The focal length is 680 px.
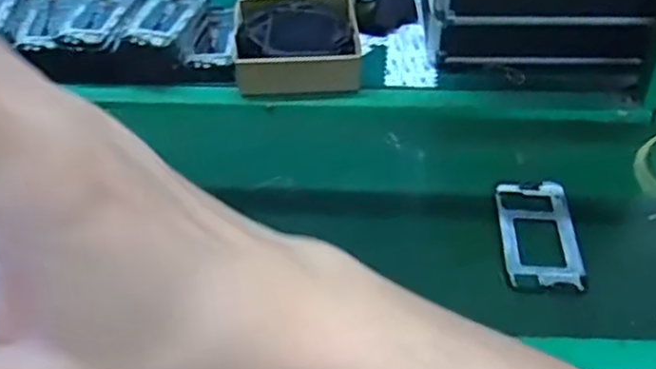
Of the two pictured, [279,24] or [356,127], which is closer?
[356,127]

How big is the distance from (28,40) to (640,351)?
836mm

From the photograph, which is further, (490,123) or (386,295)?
(490,123)

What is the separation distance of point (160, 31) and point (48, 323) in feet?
2.664

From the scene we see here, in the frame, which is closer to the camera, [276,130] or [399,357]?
[399,357]

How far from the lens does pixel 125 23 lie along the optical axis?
0.941 meters

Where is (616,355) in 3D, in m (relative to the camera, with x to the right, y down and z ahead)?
(0.253, 0.149, 0.600)

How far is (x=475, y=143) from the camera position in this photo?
843 millimetres

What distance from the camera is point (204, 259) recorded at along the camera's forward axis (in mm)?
176

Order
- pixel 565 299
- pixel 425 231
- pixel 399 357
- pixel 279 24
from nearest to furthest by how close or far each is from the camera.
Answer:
pixel 399 357
pixel 565 299
pixel 425 231
pixel 279 24

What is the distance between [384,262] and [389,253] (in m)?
0.014

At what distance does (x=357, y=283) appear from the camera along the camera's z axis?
214 mm

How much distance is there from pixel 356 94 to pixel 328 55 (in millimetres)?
65

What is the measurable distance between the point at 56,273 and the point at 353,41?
0.843m

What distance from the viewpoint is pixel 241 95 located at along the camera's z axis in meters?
0.920

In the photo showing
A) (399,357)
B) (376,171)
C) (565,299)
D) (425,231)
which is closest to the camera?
(399,357)

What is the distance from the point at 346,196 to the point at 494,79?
0.283m

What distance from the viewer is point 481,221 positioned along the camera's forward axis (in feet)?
2.407

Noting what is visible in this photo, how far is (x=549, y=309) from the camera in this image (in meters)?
0.647

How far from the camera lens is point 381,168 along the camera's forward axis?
2.711 feet

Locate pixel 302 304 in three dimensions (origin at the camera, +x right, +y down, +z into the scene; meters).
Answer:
(-0.007, 0.034, 0.193)

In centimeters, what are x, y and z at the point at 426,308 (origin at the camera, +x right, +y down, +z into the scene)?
(3.3, 4.2, 23.1)

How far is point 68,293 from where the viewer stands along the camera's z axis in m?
0.153
